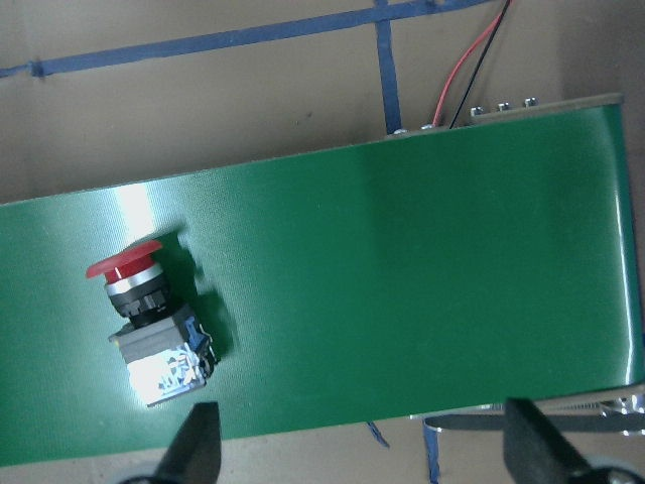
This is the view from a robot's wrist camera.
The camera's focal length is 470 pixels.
Question: Does pixel (325,236) lie beyond 0.46 m of the camera? Yes or no?
Answer: no

Question: For this image, determine the depth of pixel (140,251). Report lengths in m. Just the number.
Answer: 0.244

Question: Can you tell me which is farther away, pixel (478,98) or pixel (626,303)?
Answer: pixel (478,98)

Question: How far from the camera would you say pixel (602,45) is, in m? Just the number.
Answer: 0.304

Question: Looking at this photo, what's the depth of pixel (166,136), in m? Just the number.
Answer: 0.322

Question: Pixel (485,72) is how far from the camera, in m? Just the number.
Answer: 0.309

